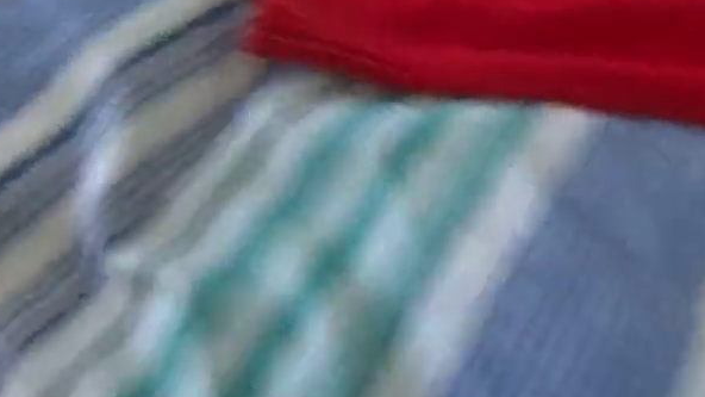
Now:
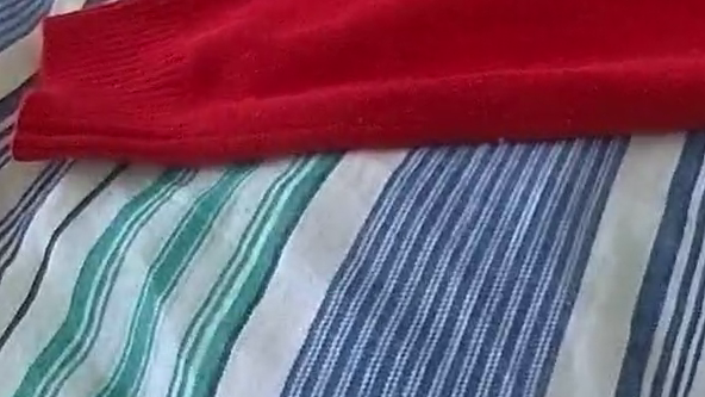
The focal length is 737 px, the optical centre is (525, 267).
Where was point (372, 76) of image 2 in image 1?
[574, 53]
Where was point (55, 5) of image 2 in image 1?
out of view
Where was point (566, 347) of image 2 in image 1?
out of view
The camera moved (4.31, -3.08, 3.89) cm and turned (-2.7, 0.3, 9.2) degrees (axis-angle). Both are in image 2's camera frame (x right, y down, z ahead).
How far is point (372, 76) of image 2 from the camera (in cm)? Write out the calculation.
Same point in image 1: (574, 53)
Lens distortion: too large to triangulate
Depth by eye ≈ 18.7 cm
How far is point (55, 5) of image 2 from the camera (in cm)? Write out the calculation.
Same point in image 1: out of view, so can't triangulate
Depth by eye ≈ 19.4 cm
